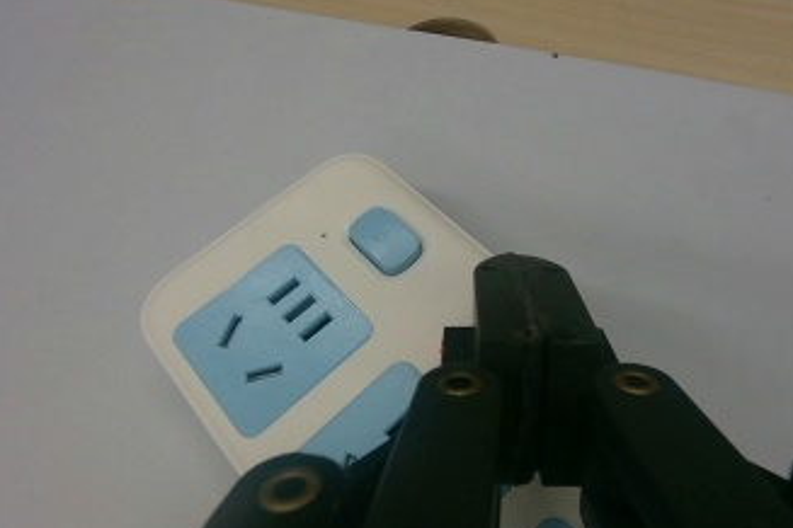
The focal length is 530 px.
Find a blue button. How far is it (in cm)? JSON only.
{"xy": [386, 238], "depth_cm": 12.6}
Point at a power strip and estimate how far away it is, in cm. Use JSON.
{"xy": [272, 333], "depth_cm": 11.7}
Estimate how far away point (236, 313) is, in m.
0.120
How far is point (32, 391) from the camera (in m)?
0.146
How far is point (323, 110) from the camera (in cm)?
19.4
